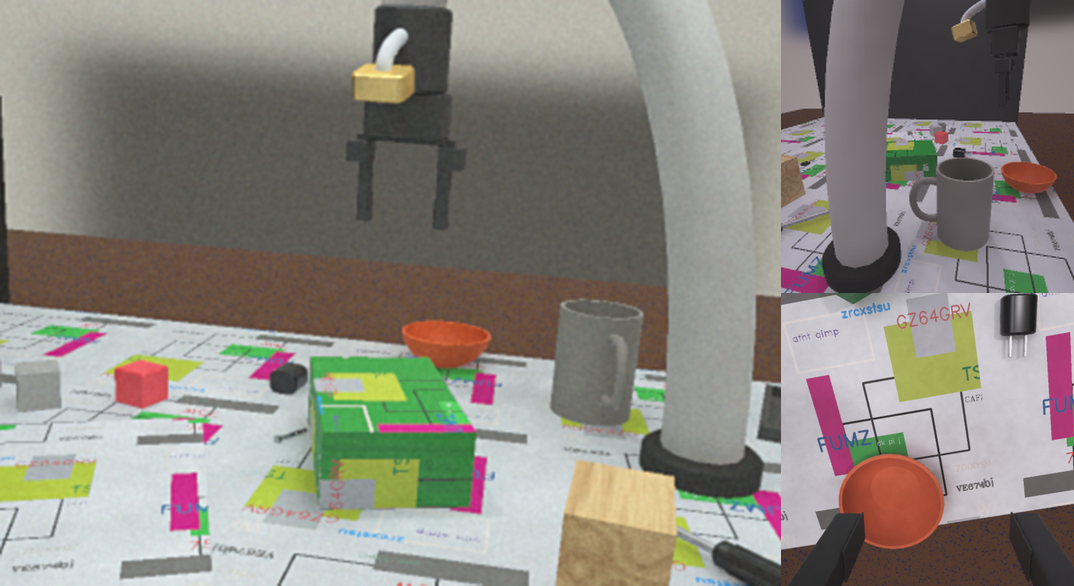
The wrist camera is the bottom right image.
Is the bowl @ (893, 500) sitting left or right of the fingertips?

Left

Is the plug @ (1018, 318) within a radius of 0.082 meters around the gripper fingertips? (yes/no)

No

